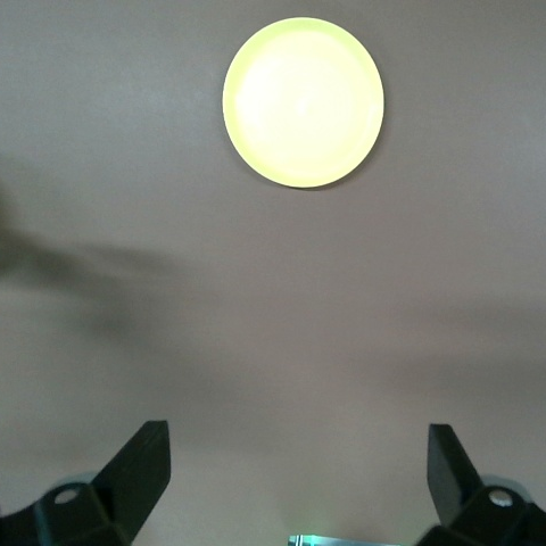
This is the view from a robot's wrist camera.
Is the yellow plate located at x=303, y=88 within a radius of 20 cm around the gripper fingertips? Yes or no? Answer: no
